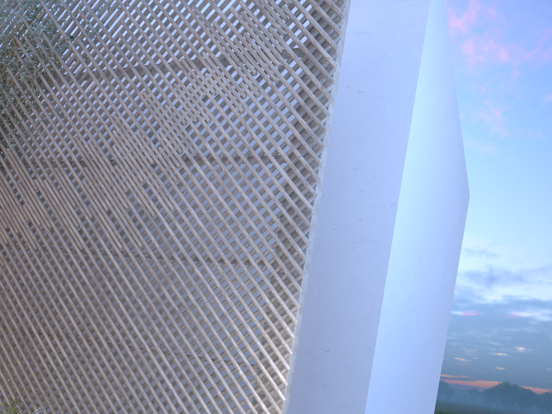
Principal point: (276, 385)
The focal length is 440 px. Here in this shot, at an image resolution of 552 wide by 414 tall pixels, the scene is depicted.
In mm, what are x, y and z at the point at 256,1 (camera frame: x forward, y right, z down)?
(3281, -142, -2837)

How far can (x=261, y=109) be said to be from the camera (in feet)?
10.7

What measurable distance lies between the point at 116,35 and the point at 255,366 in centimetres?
315

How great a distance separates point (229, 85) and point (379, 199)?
1523mm

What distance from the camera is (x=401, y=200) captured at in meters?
3.95

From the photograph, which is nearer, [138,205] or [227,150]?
[227,150]

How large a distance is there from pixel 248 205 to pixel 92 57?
2075mm

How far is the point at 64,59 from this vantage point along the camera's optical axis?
13.2ft

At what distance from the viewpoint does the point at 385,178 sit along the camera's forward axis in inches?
154

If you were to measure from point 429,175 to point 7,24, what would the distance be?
434cm

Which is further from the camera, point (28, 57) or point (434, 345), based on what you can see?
point (434, 345)

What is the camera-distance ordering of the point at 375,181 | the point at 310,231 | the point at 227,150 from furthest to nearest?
the point at 375,181, the point at 227,150, the point at 310,231

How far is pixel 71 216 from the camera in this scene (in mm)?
3861

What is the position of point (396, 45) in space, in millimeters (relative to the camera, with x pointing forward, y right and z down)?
(3907, 1061, -2993)

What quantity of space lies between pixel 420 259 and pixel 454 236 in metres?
2.70

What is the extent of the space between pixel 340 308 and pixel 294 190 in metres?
1.22

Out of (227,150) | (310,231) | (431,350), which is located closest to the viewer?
(310,231)

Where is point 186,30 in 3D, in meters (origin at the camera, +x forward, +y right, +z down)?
(4.97, -1.00, -3.98)

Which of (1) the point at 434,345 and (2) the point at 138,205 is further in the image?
(1) the point at 434,345

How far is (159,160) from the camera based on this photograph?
3636 millimetres

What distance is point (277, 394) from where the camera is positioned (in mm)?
3272

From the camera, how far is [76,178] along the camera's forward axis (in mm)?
3852

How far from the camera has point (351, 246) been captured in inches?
159
